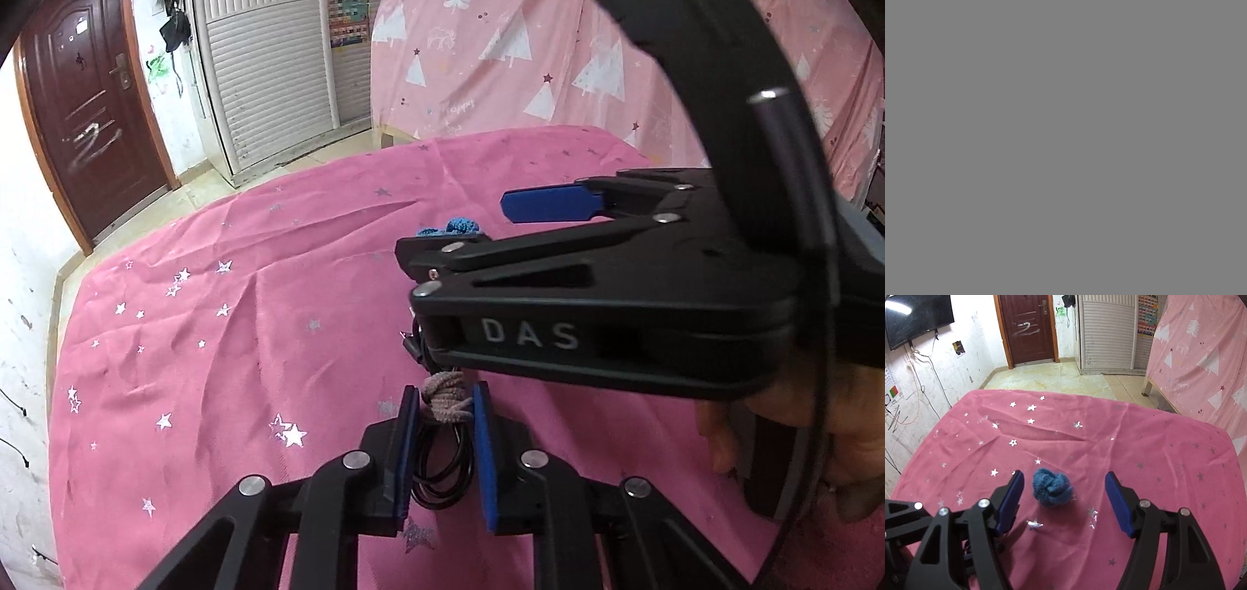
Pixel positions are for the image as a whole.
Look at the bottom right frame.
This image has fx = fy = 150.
the white shutter cabinet seen at (x=1105, y=326) camera distance = 1379 millimeters
depth of the point at (x=1082, y=428) = 187 millimeters
range to the point at (x=1028, y=473) = 151 millimeters
measured depth of the blue knitted ball seen at (x=1052, y=490) = 109 millimeters
the point at (x=1173, y=525) z-depth = 59 millimeters
closer: the brown door seen at (x=1027, y=321) or the point at (x=1110, y=530) = the point at (x=1110, y=530)
the point at (x=1166, y=409) camera range = 1268 millimeters
